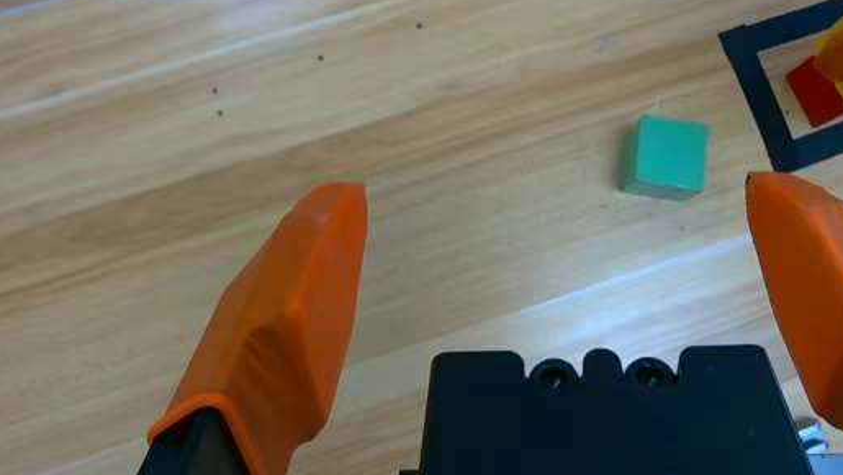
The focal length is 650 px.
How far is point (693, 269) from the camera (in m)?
0.402
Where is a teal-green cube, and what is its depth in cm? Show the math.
Pixel: (663, 164)
Opposite edges: (659, 198), (672, 118)
Size in the image = sqrt((672 - 659)^2 + (198 - 118)^2) = 81 px
Actual size: about 4.8 cm
Depth = focal length * actual size / size in the image = 650 * 4.8 / 81 = 38.5 cm
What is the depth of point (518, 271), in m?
0.398
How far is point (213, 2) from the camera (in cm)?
42.5
